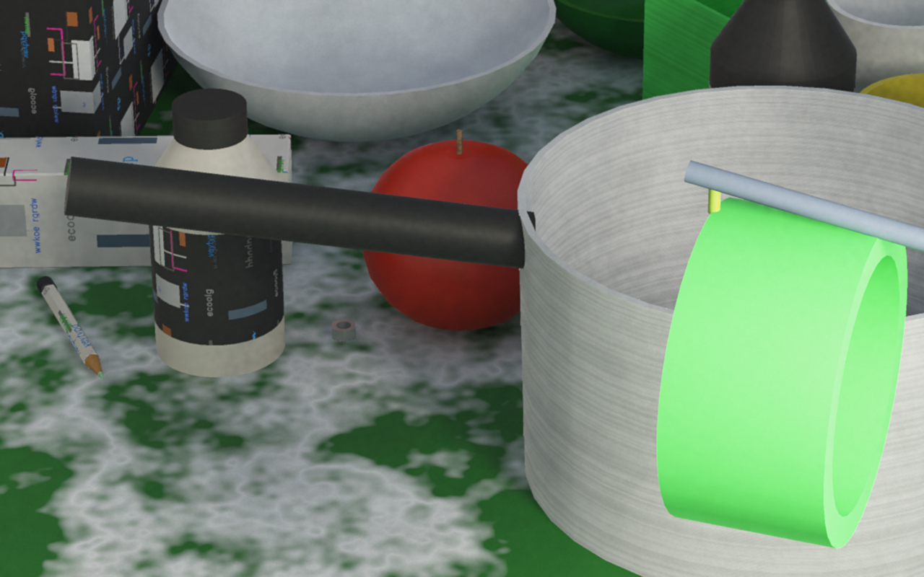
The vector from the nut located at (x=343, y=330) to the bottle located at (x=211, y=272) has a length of 0.07 m.
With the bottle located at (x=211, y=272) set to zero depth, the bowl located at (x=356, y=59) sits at 0.29 m.
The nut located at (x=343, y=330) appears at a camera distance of 1.33 m.
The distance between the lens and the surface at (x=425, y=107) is 1.45 m.
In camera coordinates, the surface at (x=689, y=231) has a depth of 1.30 m.
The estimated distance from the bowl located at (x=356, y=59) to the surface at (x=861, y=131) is 0.37 m.
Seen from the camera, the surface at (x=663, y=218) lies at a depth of 1.29 m.
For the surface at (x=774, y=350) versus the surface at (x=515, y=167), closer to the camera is the surface at (x=774, y=350).
